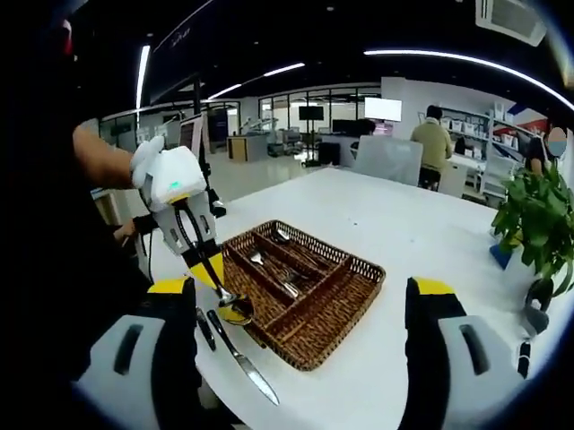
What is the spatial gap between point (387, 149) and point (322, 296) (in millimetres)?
1069

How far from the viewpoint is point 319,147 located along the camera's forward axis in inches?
183.92

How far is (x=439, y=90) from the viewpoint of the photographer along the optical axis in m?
3.19

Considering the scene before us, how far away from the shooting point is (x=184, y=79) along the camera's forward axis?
1.783 ft

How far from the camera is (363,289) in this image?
0.35 metres

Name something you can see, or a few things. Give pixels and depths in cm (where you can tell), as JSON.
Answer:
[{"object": "spoon", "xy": [235, 311]}, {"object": "knife", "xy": [244, 363]}, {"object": "dark-handled utensil", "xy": [205, 329], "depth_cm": 24.8}]

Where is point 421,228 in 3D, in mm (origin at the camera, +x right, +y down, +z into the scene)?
(435, 102, 557)

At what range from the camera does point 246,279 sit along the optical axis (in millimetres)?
392

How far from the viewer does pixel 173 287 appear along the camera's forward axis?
8.1 cm

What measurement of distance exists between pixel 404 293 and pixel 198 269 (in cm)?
40.9

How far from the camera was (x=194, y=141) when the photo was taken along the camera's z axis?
69.6 cm

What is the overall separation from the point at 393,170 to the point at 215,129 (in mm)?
6081

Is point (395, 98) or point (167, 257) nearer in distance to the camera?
point (167, 257)

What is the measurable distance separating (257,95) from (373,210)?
6265 millimetres

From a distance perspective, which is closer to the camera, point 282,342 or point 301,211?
point 282,342

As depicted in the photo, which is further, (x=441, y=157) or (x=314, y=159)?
(x=314, y=159)

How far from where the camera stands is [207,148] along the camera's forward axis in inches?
226.43

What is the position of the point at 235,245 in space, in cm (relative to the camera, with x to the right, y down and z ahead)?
(-16.1, 11.8, 47.0)
